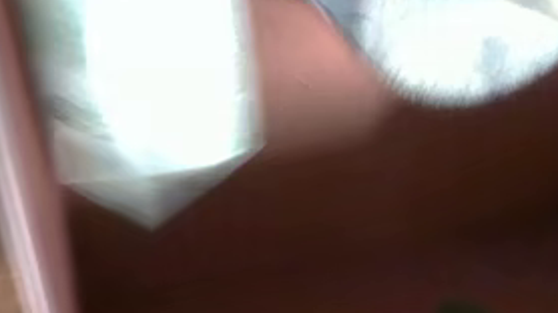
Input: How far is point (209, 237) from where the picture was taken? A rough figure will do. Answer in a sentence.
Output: It's roughly 0.25 m from the lens.
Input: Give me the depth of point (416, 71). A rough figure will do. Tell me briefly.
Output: About 0.12 m from the camera.
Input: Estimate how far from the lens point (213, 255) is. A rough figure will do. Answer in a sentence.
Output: It's 0.25 m away.
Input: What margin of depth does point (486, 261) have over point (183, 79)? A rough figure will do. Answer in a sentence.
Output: Depth difference is 0.07 m.
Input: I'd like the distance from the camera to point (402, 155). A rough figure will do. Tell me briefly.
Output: Estimated at 0.25 m.
